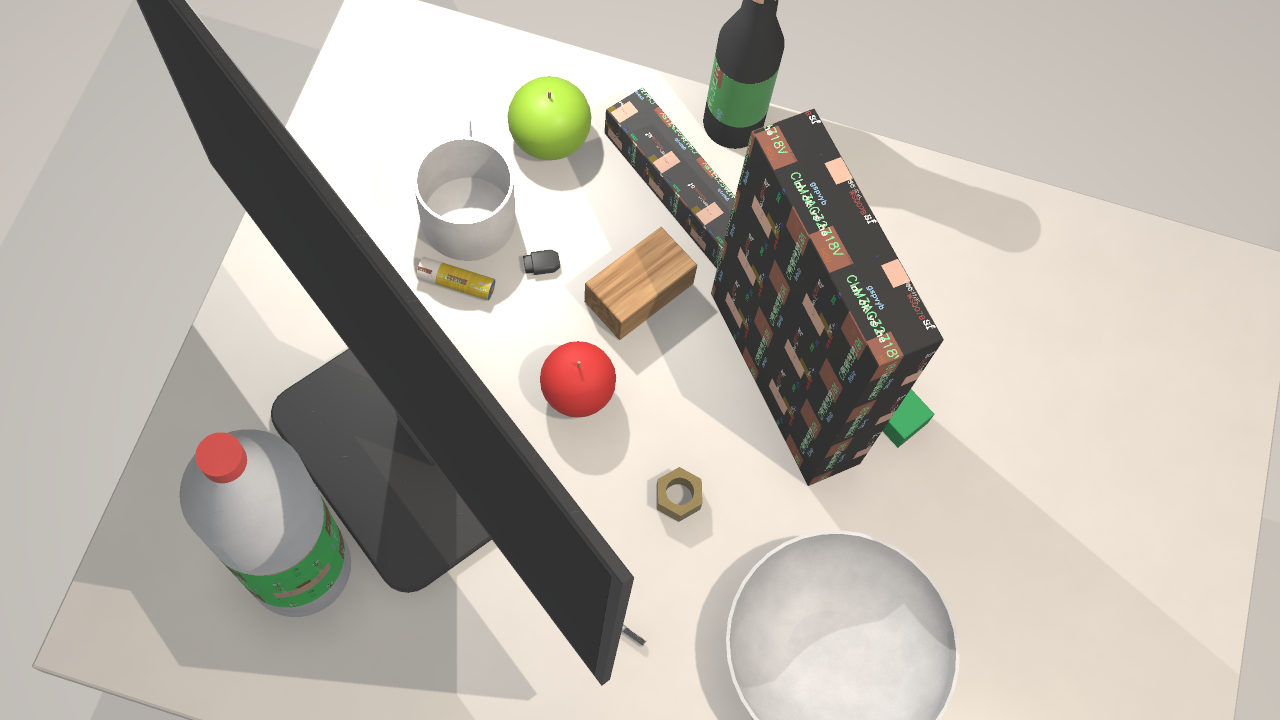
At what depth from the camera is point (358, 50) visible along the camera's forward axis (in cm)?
139.3

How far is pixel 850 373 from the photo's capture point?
1039 mm

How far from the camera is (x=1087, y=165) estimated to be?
2.199 meters

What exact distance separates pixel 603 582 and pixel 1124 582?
25.21 inches

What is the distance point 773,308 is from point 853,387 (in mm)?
136

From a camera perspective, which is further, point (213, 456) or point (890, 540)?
point (890, 540)

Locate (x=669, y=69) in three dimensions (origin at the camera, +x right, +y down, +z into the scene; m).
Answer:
(0.047, -0.460, 2.220)

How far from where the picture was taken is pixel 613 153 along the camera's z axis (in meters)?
1.366

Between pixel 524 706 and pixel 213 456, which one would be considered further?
pixel 524 706

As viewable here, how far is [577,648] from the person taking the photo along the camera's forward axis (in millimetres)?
1048

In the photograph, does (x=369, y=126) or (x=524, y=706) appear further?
(x=369, y=126)

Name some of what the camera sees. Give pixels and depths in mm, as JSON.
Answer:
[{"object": "nut", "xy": [685, 481], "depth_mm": 1233}, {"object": "bottle", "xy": [266, 521], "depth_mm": 960}]

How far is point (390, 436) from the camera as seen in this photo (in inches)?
48.68

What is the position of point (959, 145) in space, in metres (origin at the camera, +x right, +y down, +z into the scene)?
(0.501, -0.336, 2.199)

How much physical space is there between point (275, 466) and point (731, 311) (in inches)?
18.57

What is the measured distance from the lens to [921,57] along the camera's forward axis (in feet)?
7.401

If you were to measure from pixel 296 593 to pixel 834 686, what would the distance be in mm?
451

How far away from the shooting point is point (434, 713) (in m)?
1.161
